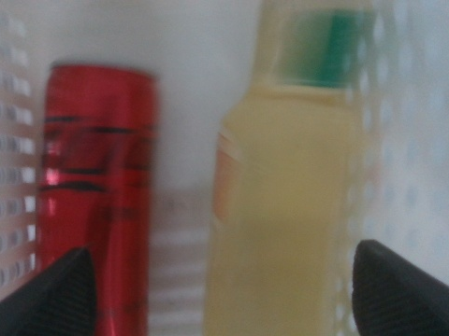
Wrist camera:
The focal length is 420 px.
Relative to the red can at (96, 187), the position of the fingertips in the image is lower.
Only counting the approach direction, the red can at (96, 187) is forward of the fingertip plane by 8.4 cm.
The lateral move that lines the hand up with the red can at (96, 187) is 5.7 cm left.
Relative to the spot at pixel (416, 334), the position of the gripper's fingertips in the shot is higher.
